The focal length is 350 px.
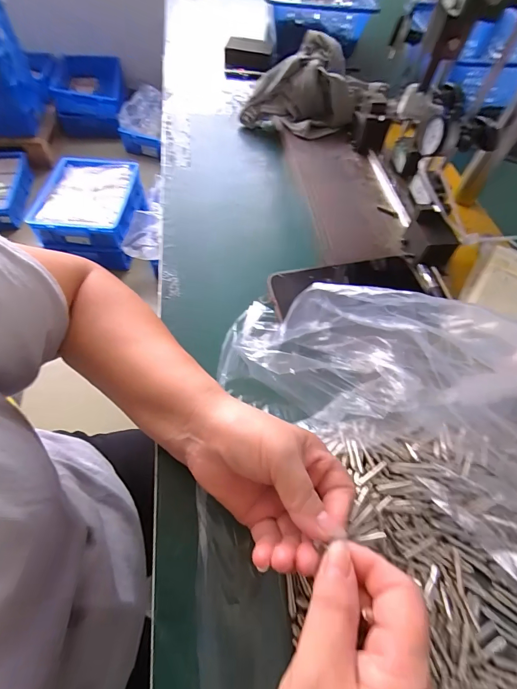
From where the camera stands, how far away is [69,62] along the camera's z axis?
2.09 m

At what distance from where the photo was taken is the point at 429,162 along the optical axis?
402mm

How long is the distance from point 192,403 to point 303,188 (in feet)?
1.22

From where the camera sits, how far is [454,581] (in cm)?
25.4

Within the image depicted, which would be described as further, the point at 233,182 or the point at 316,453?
the point at 233,182

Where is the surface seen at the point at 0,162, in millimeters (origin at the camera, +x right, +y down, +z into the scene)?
(-1188, -841, 1667)

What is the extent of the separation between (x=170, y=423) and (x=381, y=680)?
0.603ft

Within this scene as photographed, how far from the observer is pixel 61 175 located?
145.7cm

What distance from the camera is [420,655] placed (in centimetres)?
15.7

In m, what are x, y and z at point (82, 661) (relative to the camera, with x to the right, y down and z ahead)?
(-0.150, 0.270, 0.306)

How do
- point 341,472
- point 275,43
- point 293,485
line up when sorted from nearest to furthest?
point 293,485
point 341,472
point 275,43

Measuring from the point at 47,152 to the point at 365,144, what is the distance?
1.84 metres

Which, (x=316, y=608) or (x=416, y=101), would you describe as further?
(x=416, y=101)

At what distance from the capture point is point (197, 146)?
57.4 centimetres

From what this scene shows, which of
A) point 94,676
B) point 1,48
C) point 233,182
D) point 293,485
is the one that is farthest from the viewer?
point 1,48

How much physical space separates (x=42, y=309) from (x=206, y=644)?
0.26 metres

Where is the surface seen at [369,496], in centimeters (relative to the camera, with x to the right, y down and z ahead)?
(8.9, 12.1, 28.0)

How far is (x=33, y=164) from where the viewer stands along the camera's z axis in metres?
1.75

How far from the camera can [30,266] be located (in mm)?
279

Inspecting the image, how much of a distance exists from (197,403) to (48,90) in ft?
7.69

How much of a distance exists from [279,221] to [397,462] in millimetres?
332

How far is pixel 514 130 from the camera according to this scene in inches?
16.12

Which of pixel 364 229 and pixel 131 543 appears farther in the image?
pixel 364 229
